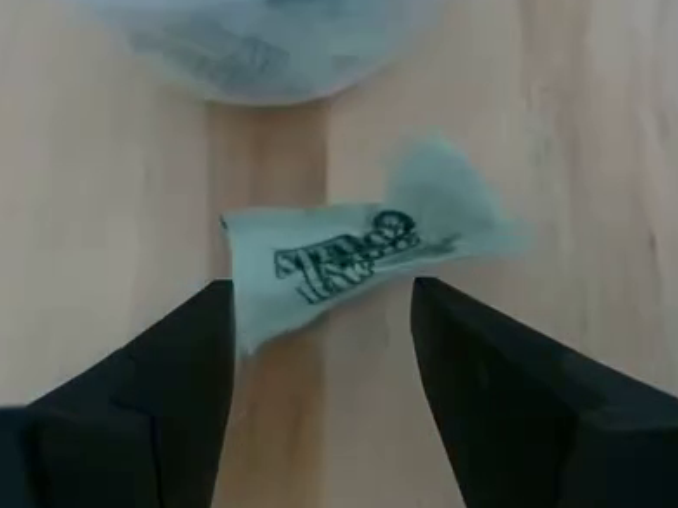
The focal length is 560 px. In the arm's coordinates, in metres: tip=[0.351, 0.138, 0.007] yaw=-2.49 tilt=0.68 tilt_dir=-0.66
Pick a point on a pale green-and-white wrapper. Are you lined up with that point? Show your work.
Pale green-and-white wrapper: pixel (314, 254)
Spot straight below the gripper: (332, 307)
Error right in the picture ≈ -0.003 m
Error up in the picture ≈ 0.010 m
Picture right, in the arm's axes = (cos(yaw), sin(yaw)) = (cos(-2.49), sin(-2.49)) = (-0.795, -0.606)
Picture up, in the arm's axes = (-sin(yaw), cos(yaw)) = (0.606, -0.795)
Move = error right × picture right + error up × picture up = -0.003 × (-0.795, -0.606) + 0.010 × (0.606, -0.795) = (0.008, -0.006) m
Target = tip + move = (0.351, 0.138) + (0.008, -0.006) = (0.359, 0.132) m
Distance to move = √(0.008² + (-0.006)²) = 0.010 m
Lined up (within 0.02 m)? 0.010 < 0.02, so yes
